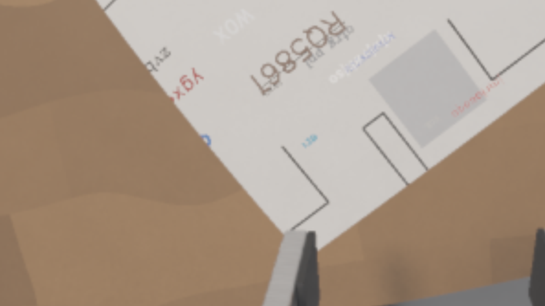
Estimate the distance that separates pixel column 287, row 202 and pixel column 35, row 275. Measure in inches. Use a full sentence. The actual distance between pixel column 287, row 202 and pixel column 35, row 275 is close to 4.9 inches.
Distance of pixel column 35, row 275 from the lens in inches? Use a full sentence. The distance between the lens and pixel column 35, row 275 is 9.9 inches.
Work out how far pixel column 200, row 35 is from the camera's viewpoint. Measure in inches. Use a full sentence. In camera coordinates, pixel column 200, row 35 has a depth of 8.4 inches.
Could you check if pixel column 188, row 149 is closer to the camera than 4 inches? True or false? False.
